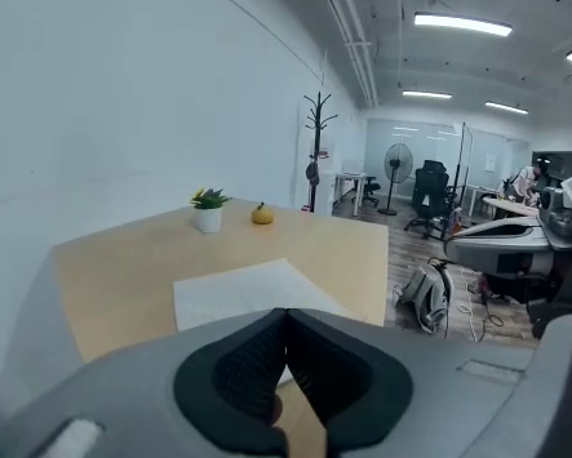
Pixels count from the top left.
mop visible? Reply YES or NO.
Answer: NO.
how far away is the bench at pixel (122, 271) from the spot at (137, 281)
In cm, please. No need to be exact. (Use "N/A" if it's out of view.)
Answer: 8cm.
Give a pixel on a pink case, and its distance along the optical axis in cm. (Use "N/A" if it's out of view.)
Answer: N/A
